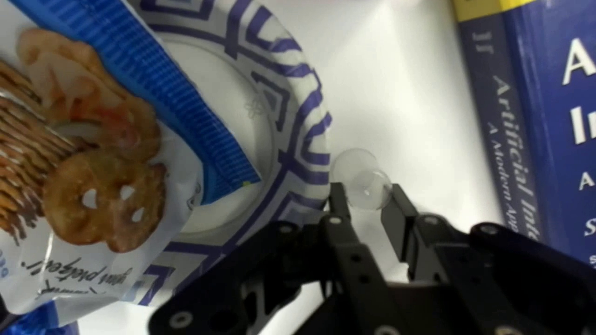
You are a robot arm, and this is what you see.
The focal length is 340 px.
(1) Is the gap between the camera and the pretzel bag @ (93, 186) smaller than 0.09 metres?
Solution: no
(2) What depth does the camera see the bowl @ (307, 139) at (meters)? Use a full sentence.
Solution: The distance between the camera and the bowl @ (307, 139) comes out to 0.14 metres.
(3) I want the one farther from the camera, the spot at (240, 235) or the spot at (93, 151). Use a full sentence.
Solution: In this photo, of the spot at (240, 235) and the spot at (93, 151), the more distant one is the spot at (240, 235).
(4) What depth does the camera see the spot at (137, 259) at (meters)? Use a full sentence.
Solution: The depth of the spot at (137, 259) is 0.14 metres.
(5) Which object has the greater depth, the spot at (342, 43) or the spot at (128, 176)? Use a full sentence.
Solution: Measured from the camera, the farther of the spot at (342, 43) and the spot at (128, 176) is the spot at (342, 43).
